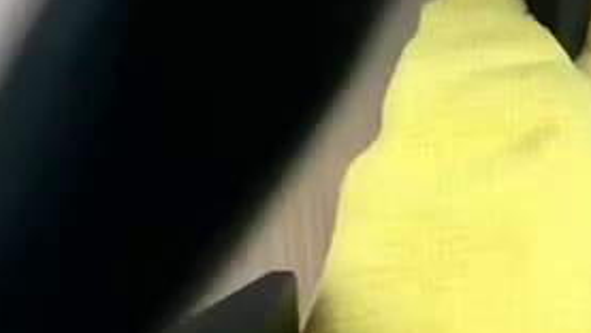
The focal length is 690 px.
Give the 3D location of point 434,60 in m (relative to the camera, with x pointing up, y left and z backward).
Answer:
(0.019, -0.025, -0.121)

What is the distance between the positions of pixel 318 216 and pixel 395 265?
0.04 m

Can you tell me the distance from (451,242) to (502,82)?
0.03 metres

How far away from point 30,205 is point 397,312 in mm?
85

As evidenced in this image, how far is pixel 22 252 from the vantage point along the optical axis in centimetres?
14.8

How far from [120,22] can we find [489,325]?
4.29 inches

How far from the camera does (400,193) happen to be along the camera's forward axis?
4.28 inches

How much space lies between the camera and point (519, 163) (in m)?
0.11

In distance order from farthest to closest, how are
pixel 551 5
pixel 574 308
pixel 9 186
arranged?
pixel 9 186
pixel 551 5
pixel 574 308

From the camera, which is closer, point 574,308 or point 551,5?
point 574,308

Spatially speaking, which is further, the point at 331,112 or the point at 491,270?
the point at 331,112

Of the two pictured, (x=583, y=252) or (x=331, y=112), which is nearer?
(x=583, y=252)

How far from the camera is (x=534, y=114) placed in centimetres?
11.1

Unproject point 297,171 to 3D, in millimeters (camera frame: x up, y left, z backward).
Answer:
(-1, -1, -151)

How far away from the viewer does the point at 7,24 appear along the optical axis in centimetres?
16.6

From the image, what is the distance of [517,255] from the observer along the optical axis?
0.325 feet

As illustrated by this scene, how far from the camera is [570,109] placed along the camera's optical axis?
111 millimetres

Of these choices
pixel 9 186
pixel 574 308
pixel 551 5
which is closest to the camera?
pixel 574 308

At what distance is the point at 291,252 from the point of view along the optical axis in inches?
5.67

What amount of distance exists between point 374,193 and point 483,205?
0.02 metres

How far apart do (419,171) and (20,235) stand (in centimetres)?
8.3

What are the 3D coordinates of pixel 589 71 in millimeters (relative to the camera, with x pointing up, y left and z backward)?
(18, -54, -121)

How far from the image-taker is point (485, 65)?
0.386 feet
